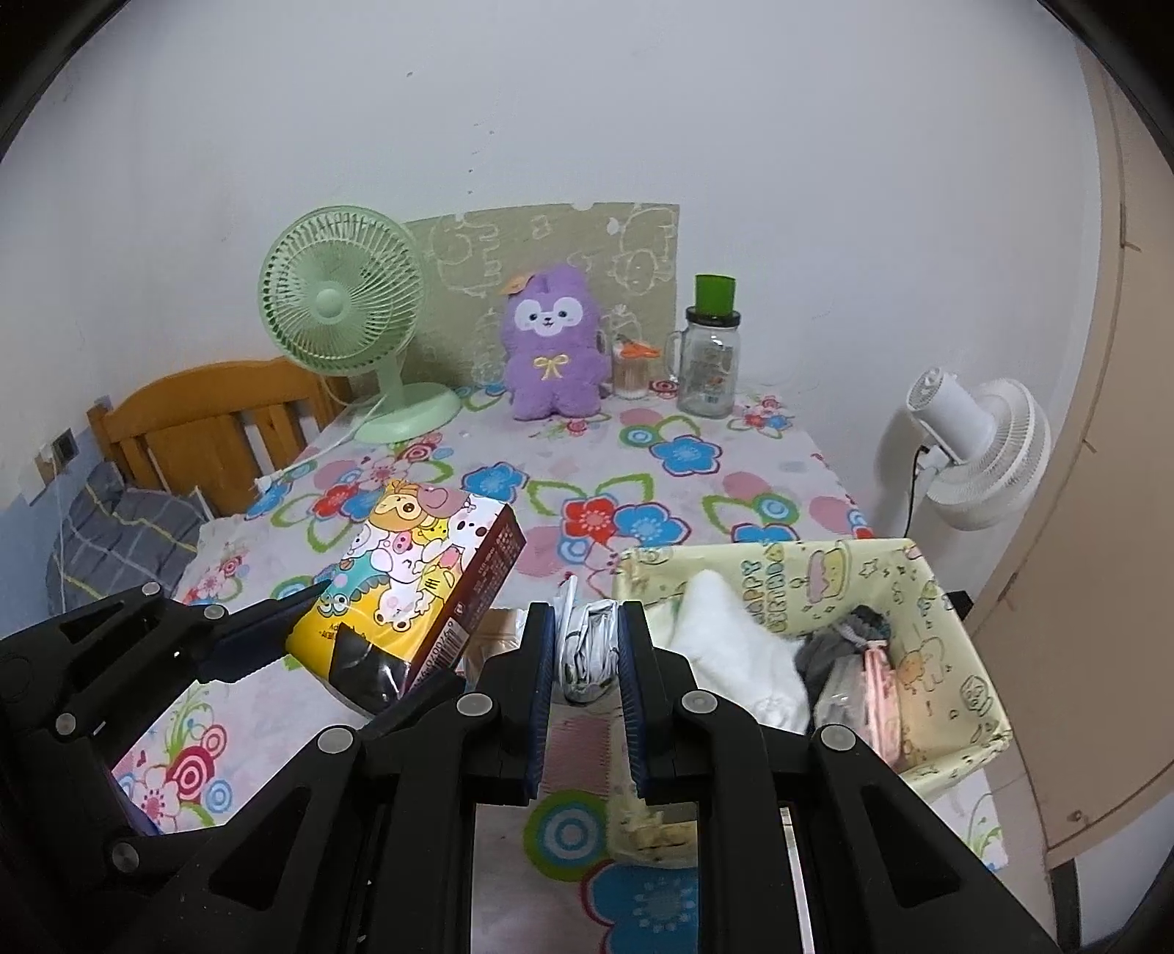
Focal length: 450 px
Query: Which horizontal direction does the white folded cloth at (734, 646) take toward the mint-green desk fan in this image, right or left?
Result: left
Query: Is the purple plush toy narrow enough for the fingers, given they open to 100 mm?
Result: no
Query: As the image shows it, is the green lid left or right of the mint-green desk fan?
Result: right
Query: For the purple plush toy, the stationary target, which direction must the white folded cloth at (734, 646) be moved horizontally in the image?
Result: left
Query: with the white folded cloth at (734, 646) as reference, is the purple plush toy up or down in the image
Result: up
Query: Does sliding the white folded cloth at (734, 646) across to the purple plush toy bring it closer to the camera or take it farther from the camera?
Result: farther
